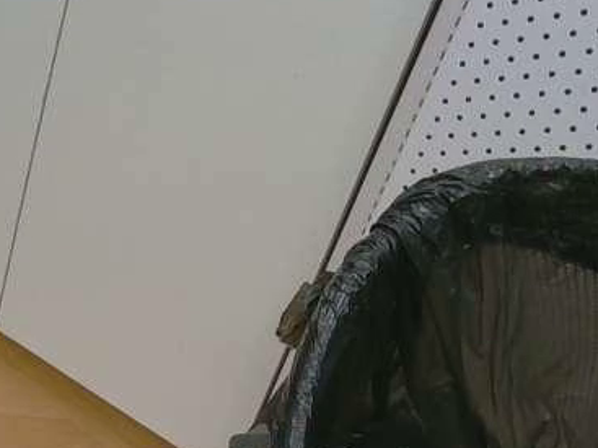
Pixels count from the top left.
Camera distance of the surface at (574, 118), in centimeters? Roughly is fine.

56 centimeters

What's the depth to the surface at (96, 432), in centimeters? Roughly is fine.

84 centimeters

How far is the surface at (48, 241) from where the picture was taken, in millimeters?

809 millimeters

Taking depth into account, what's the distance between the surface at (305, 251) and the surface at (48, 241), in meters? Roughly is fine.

0.36 meters

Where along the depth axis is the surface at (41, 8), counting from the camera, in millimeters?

768 millimeters

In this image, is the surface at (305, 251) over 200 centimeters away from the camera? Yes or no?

no

